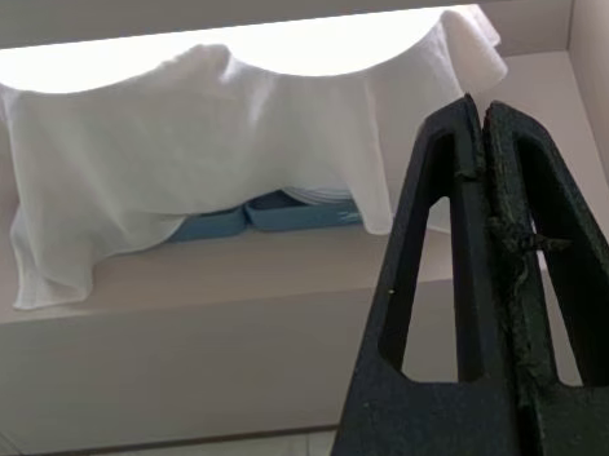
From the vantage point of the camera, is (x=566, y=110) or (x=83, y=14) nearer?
(x=83, y=14)

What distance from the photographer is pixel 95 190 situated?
0.928m

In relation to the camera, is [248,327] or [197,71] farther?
[248,327]

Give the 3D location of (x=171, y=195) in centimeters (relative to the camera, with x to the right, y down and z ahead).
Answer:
(-14.2, -3.6, 94.0)

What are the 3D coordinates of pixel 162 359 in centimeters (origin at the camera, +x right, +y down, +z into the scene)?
(-17.0, 16.0, 107.0)

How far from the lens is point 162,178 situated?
91.9 centimetres

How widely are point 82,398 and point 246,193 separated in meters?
0.404

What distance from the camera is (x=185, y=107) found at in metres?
0.856

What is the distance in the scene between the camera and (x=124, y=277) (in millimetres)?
1002

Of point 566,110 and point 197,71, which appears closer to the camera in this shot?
point 197,71

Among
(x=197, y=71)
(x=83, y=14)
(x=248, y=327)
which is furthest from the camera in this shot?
(x=248, y=327)

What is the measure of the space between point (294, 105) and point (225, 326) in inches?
12.06

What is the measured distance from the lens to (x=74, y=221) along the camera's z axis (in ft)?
3.157

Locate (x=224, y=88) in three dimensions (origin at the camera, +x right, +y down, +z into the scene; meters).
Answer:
(-0.078, -0.139, 0.841)

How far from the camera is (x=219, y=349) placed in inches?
41.56

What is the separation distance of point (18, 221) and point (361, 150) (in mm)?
421

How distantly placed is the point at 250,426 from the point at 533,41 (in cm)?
67.8

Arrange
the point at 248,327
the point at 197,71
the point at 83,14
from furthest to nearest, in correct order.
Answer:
the point at 248,327 → the point at 197,71 → the point at 83,14

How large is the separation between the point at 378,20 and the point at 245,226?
12.15 inches

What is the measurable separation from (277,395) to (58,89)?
0.524 metres

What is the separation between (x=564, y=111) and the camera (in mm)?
1051

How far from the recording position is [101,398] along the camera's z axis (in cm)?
115.6

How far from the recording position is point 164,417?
3.999 feet
